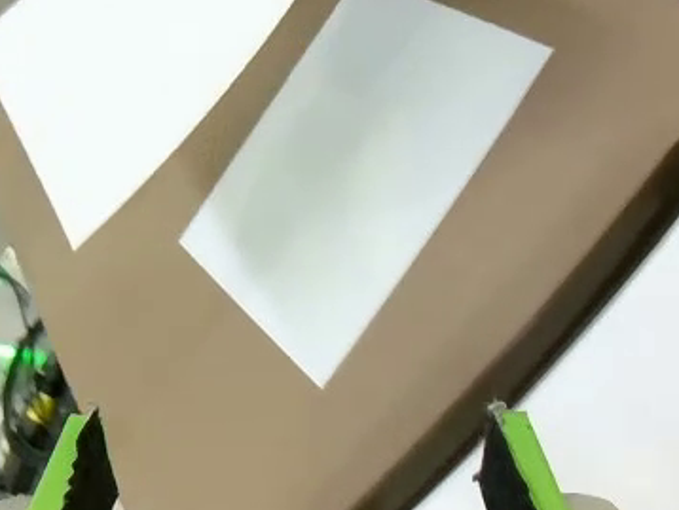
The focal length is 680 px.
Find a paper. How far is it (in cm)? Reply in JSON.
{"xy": [406, 90], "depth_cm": 52.0}
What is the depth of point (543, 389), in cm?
38.1
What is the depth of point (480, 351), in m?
0.421
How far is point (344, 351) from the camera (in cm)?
48.1
